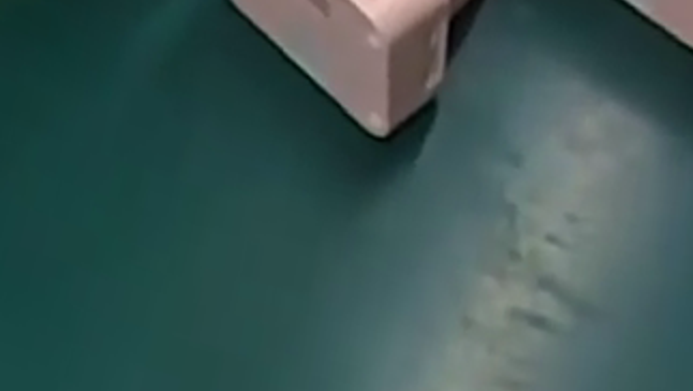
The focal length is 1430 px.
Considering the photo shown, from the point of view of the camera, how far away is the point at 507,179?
2.280ft

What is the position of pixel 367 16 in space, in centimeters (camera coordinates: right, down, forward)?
(1.0, -7.9, 63.1)

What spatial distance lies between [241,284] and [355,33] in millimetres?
136

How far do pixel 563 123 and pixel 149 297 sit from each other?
221 mm

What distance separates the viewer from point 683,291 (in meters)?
0.664

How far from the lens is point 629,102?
72.9 centimetres

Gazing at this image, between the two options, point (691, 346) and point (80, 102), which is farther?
point (80, 102)

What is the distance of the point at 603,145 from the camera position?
70.2cm

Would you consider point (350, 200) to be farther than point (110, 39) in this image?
No

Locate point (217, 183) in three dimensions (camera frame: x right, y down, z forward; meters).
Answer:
(-0.063, -0.006, 0.708)

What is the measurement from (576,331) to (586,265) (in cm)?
3.4

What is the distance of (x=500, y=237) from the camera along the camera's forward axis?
2.231ft

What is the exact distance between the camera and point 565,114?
715mm

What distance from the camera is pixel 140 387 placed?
688 millimetres

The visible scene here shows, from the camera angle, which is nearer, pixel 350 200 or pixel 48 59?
pixel 350 200

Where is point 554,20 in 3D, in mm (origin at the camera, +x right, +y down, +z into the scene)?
(109, -91, 741)

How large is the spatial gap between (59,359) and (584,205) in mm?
262

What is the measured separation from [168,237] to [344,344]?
100 mm

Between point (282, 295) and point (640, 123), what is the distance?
203 mm

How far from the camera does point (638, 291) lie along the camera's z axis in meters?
0.666

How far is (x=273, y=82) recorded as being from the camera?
0.728 meters
